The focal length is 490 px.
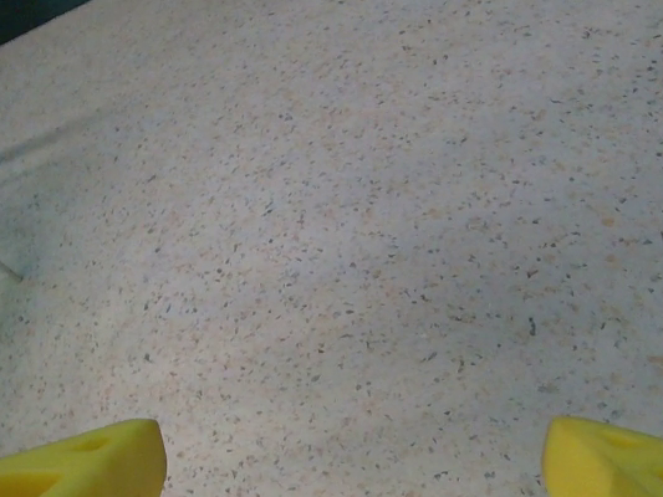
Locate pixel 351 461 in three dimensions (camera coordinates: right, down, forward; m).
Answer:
(0.008, 0.087, 0.194)

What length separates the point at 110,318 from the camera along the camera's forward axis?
11.07 inches

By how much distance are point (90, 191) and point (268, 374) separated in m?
0.209

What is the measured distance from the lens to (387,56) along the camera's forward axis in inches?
12.00

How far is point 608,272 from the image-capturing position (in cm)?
19.3

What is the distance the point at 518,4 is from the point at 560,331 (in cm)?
20.2

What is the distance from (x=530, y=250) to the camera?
21.1 centimetres

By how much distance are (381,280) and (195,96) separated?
21.6cm

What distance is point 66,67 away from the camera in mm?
453

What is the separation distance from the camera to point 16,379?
28.5cm

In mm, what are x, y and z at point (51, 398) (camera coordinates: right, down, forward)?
(-154, 83, 268)

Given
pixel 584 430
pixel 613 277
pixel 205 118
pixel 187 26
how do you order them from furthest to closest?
pixel 187 26 > pixel 205 118 > pixel 613 277 > pixel 584 430

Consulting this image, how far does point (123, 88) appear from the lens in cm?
39.9

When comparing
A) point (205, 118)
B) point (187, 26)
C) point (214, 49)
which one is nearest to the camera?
point (205, 118)

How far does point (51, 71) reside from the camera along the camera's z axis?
46.0 centimetres

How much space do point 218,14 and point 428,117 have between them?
23.0 centimetres

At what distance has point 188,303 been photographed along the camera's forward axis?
0.870ft

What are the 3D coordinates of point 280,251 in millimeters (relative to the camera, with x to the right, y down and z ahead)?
(-27, 2, 260)

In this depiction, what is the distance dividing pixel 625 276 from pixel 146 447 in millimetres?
185

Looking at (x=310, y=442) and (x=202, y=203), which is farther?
(x=202, y=203)

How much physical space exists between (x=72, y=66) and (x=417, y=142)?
1.162 feet

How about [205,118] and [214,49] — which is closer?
[205,118]

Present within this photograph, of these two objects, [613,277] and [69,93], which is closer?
[613,277]
